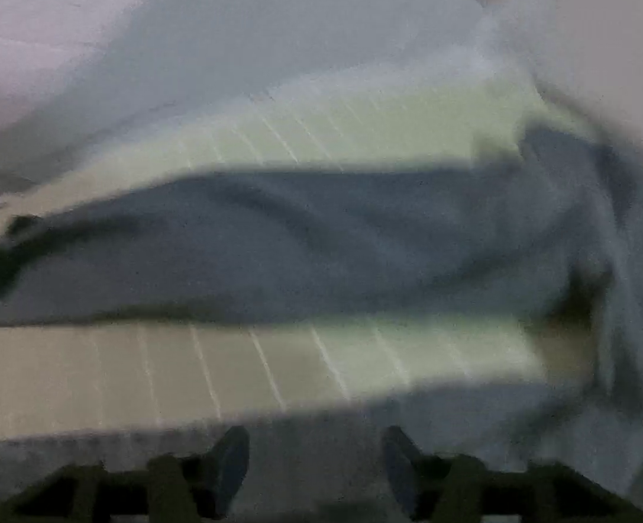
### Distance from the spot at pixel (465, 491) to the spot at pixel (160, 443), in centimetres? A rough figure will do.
21 cm

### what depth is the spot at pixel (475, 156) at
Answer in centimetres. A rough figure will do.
50 cm

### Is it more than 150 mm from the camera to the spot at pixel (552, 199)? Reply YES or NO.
YES

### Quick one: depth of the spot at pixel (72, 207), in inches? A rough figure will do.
18 in

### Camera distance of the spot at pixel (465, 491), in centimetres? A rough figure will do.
7 cm

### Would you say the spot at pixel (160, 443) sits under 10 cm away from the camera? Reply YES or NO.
NO

